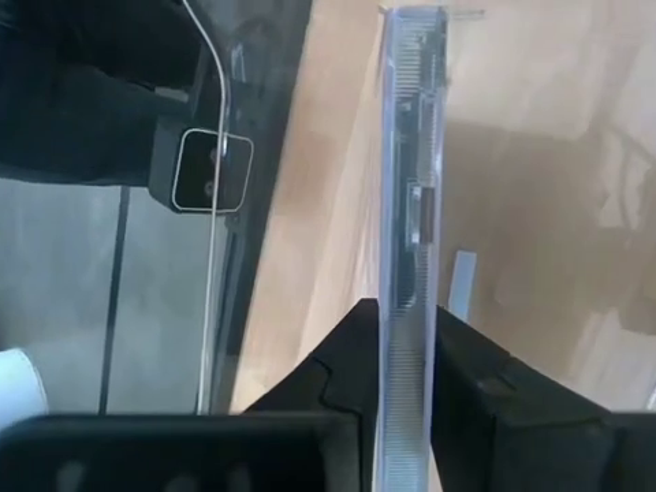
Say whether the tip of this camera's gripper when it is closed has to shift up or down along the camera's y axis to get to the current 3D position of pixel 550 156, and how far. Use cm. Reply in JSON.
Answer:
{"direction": "up", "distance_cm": 5.1}

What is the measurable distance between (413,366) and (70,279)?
8.285 ft

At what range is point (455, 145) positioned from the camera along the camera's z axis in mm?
184

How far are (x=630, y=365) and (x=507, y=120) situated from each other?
0.330ft

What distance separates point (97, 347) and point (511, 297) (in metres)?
2.29

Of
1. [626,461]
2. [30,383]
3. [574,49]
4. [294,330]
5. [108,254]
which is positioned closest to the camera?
[626,461]

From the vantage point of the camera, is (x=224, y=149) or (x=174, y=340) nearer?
(x=224, y=149)

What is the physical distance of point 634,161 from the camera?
0.468ft

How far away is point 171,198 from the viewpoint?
0.749 ft

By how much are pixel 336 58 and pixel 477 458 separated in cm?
20.3

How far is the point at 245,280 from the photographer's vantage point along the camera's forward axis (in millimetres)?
283

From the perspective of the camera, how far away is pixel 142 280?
1836mm

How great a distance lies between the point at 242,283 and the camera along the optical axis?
28.5cm

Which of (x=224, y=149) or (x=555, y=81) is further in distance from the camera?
(x=224, y=149)

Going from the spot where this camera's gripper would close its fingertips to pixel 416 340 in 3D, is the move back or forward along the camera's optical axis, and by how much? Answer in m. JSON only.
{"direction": "back", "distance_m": 0.031}

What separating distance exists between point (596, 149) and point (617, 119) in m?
0.01

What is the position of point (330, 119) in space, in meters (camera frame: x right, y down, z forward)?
(0.001, -0.066, 0.229)

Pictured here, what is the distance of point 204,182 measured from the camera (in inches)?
9.27

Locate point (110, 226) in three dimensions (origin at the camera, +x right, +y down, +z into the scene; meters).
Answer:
(-0.924, -0.085, 1.929)

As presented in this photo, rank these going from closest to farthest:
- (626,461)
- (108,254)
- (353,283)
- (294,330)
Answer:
(626,461)
(353,283)
(294,330)
(108,254)

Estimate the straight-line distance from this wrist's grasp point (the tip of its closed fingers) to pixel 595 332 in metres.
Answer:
0.09

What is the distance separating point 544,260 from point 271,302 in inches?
6.35

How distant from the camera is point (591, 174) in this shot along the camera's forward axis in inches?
5.97

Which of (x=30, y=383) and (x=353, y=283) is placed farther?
(x=30, y=383)

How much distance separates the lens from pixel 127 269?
1913 millimetres

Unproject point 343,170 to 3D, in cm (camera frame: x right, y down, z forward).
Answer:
(0.8, -3.9, 22.5)

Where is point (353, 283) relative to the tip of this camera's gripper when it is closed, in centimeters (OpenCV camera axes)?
(-0.4, 0.2, 11.9)
